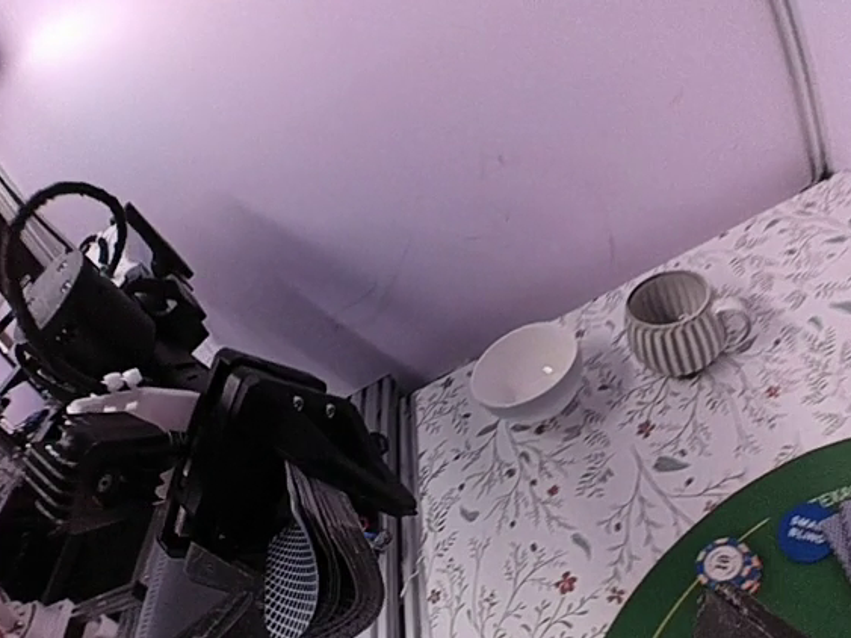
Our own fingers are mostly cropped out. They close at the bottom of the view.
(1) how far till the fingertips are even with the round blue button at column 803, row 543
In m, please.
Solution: 0.156
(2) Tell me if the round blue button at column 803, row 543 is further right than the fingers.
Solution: Yes
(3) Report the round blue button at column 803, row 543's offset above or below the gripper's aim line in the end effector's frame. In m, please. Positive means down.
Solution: 0.162
